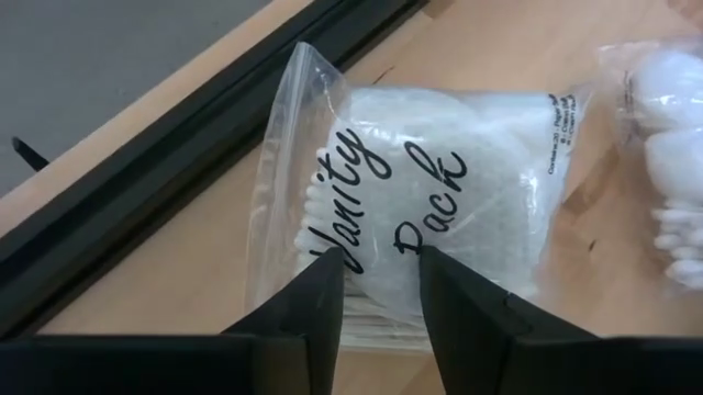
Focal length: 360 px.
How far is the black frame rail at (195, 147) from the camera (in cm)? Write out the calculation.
True span ≈ 2.5 cm
Edges: (167, 113), (219, 176)
Span in pixels = √((219 - 167)² + (176 - 113)²) = 82 px
Depth = focal length × true span / span in pixels = 360 × 2.5 / 82 = 11.0 cm
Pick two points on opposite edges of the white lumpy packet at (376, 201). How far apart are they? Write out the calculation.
True span ≈ 9.3 cm
Edges: (257, 183), (548, 229)
Span in pixels = √((548 - 257)² + (229 - 183)²) = 295 px
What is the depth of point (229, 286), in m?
0.116
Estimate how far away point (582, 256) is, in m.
0.124
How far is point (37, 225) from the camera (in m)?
0.101
